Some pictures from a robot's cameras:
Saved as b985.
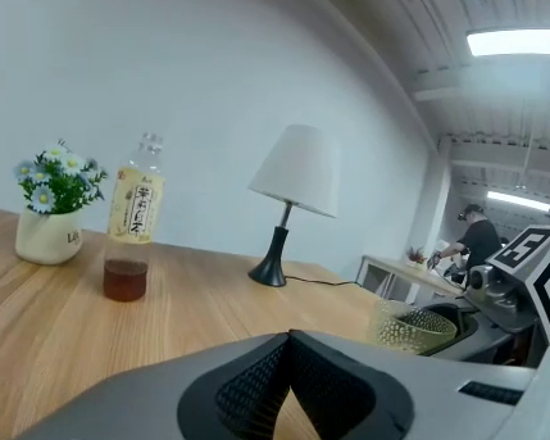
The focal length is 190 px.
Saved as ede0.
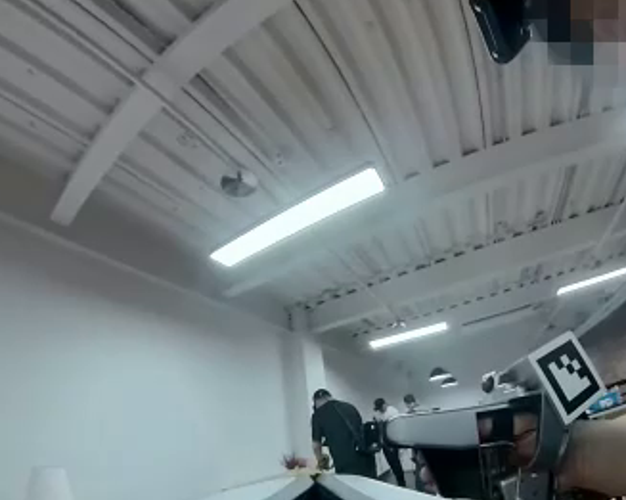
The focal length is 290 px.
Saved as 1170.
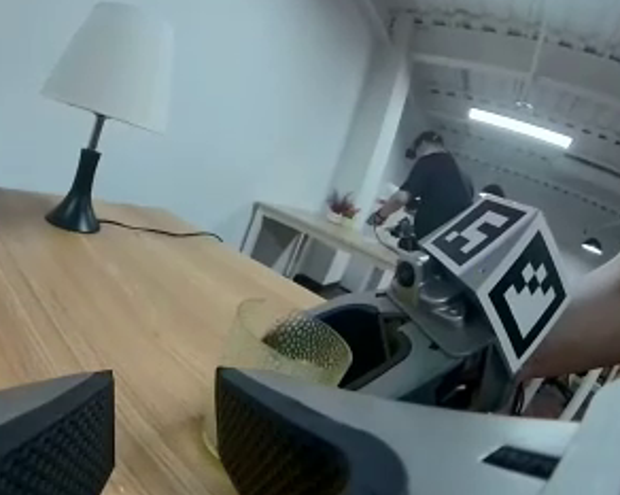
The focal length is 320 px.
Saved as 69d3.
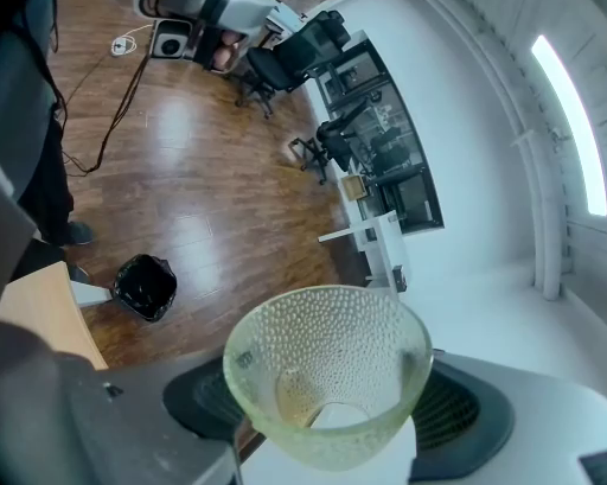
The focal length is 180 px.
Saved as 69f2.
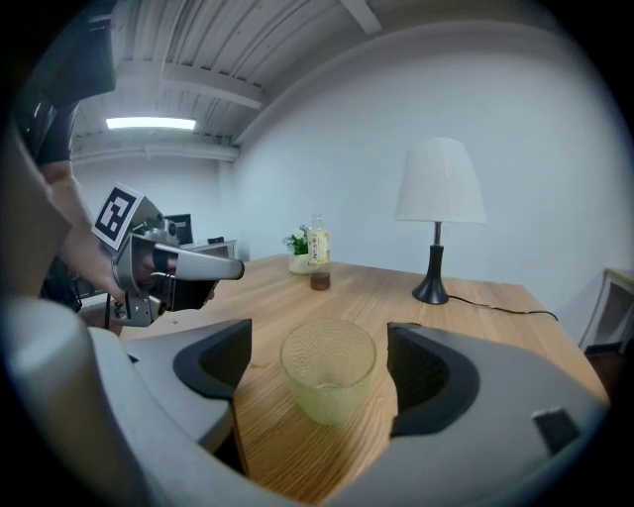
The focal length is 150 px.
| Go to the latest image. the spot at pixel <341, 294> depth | 0.37 m |
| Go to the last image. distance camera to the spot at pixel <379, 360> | 0.17 m |
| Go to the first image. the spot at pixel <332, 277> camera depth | 0.57 m |
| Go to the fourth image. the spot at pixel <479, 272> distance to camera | 1.48 m |
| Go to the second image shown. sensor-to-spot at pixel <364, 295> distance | 3.14 m |
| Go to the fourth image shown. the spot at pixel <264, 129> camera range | 1.64 m |
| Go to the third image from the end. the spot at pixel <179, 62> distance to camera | 1.01 m |
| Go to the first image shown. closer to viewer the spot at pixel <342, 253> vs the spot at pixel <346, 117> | The spot at pixel <346, 117> |
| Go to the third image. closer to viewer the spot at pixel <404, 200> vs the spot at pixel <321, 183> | The spot at pixel <404, 200> |
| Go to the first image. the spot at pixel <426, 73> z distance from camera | 1.24 m |
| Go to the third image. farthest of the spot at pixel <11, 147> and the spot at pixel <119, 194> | The spot at pixel <119, 194> |
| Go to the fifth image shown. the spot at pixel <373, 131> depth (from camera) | 0.80 m |
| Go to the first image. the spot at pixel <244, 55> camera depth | 0.86 m |
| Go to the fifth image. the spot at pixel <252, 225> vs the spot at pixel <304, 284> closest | The spot at pixel <304, 284> |
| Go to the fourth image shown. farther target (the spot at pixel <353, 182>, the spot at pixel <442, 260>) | The spot at pixel <353, 182> |
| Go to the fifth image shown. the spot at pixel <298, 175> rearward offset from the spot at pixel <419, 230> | 0.55 m |
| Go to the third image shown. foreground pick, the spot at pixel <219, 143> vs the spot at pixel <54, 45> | The spot at pixel <54, 45> |
